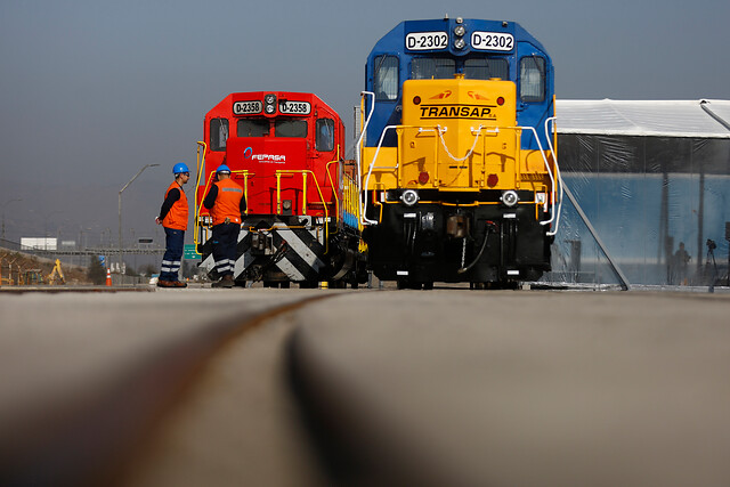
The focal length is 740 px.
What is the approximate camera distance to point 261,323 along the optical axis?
2494mm

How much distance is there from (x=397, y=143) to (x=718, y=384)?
31.5ft

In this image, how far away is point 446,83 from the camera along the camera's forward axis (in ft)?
34.1

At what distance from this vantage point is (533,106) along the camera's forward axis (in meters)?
10.8

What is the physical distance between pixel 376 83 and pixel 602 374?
10.1 m

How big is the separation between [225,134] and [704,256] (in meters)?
13.4

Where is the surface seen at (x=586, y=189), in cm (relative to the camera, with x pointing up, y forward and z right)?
(141, 1953, 583)

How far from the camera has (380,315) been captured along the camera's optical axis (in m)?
2.52

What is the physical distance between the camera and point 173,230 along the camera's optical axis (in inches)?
404

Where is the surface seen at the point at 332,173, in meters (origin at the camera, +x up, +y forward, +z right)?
(1.32, 14.09, -0.62)

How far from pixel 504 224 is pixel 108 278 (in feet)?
78.2

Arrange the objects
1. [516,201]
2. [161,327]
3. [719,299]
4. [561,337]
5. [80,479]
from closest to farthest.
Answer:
[80,479]
[561,337]
[161,327]
[719,299]
[516,201]

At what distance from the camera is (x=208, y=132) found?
13.9 m

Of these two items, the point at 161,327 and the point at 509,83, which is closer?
the point at 161,327

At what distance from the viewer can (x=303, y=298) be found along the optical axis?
14.9 feet

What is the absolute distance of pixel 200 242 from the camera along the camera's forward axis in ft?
41.1

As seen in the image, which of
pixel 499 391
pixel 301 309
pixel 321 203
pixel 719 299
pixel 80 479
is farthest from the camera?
pixel 321 203

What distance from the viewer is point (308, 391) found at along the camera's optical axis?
1.07m

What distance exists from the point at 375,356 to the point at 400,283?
9.19 m

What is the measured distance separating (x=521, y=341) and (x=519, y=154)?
29.5 feet

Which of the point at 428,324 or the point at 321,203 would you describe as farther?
the point at 321,203

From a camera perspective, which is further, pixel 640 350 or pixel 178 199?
pixel 178 199

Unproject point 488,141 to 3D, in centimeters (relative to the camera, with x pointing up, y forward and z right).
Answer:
(141, 1032, 172)
